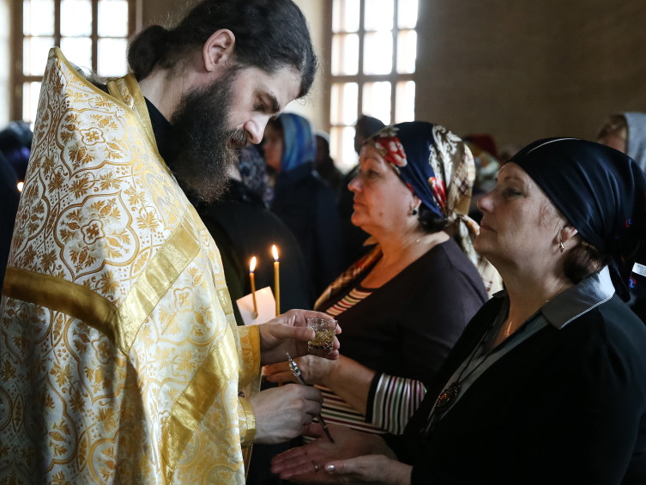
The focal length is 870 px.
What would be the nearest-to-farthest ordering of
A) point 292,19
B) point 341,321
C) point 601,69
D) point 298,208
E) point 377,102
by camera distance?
point 292,19
point 341,321
point 298,208
point 601,69
point 377,102

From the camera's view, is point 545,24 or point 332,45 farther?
point 332,45

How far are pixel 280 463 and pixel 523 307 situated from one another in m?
0.73

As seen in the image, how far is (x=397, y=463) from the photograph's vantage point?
2.13 meters

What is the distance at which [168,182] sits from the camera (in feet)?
6.02

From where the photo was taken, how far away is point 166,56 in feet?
6.81

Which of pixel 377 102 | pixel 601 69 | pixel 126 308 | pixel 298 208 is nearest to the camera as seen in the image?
pixel 126 308

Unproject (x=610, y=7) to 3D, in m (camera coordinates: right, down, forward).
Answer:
(3.09, -2.53, 9.22)

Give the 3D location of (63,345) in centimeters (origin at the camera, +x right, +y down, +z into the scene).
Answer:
(-48, 19, 163)

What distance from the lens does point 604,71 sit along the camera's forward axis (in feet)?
30.6

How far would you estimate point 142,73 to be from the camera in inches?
82.2

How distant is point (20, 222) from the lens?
1.78 m

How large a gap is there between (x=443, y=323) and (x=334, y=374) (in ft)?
1.22

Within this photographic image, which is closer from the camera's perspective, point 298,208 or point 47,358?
point 47,358

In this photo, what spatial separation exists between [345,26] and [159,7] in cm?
263

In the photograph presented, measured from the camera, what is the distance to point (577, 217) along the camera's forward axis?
6.79 feet

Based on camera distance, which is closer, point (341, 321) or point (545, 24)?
point (341, 321)

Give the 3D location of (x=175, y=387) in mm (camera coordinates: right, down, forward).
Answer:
(-285, 280, 1691)

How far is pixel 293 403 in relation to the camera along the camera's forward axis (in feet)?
6.57

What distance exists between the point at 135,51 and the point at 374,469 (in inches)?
45.6

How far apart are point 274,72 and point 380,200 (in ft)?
3.34

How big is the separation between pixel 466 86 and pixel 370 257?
323 inches

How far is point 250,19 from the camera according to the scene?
6.73 feet
